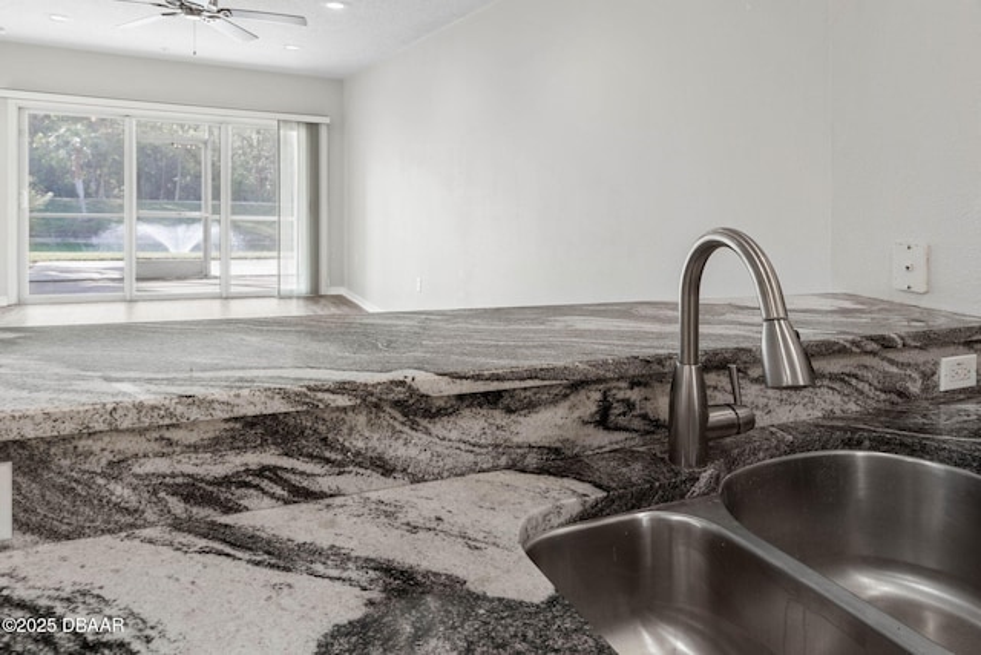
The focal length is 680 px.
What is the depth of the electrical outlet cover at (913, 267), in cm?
160.6
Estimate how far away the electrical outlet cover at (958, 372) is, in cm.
133.7
